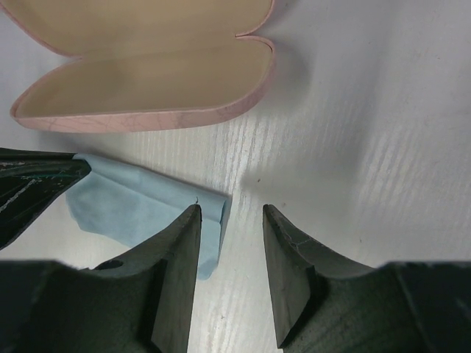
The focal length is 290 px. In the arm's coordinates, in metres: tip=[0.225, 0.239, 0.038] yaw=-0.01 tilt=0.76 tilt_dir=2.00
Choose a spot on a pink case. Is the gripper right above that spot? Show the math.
Pink case: at (160, 64)
Where the gripper would land: (249, 195)
Gap right in the picture: about -0.054 m
Gap up in the picture: about 0.077 m
Picture right, in the arm's axes = (cos(yaw), sin(yaw)) = (cos(-0.01), sin(-0.01)) = (1.000, -0.010)
Picture up, in the arm's axes = (-sin(yaw), cos(yaw)) = (0.010, 1.000)
Move = gap right * picture right + gap up * picture up = -0.054 * (1.000, -0.010) + 0.077 * (0.010, 1.000) = (-0.053, 0.078) m
Goal = tip + move = (0.225, 0.239) + (-0.053, 0.078) = (0.172, 0.317) m
Distance to move = sqrt((-0.053)^2 + 0.078^2) = 0.094 m
Lined up (within 0.02 m)? 0.094 >= 0.02, so no
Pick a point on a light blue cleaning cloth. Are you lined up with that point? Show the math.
Light blue cleaning cloth: at (125, 202)
Where the gripper would land: (249, 195)
Gap right in the picture: about -0.097 m
Gap up in the picture: about -0.016 m
Picture right, in the arm's axes = (cos(yaw), sin(yaw)) = (cos(-0.01), sin(-0.01)) = (1.000, -0.010)
Picture up, in the arm's axes = (-sin(yaw), cos(yaw)) = (0.010, 1.000)
Move = gap right * picture right + gap up * picture up = -0.097 * (1.000, -0.010) + (-0.016) * (0.010, 1.000) = (-0.097, -0.015) m
Goal = tip + move = (0.225, 0.239) + (-0.097, -0.015) = (0.128, 0.224) m
Distance to move = sqrt((-0.097)^2 + (-0.015)^2) = 0.098 m
Lined up (within 0.02 m)? 0.098 >= 0.02, so no
